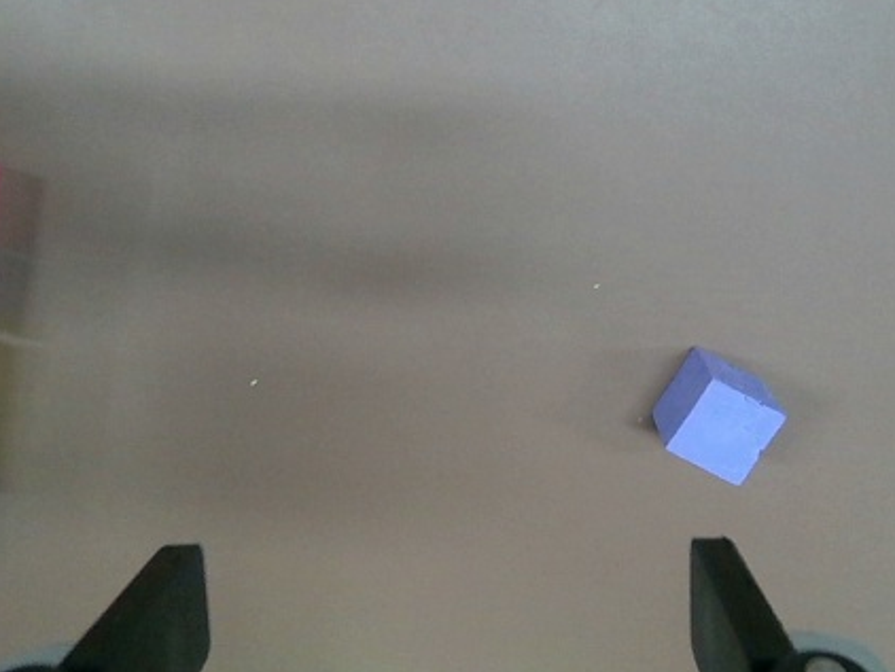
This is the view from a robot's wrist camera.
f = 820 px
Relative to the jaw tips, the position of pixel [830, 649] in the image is lower.
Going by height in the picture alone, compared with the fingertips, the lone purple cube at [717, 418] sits higher.
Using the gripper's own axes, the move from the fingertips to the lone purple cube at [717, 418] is 15.3 cm right, 9.2 cm down and 36.3 cm forward.
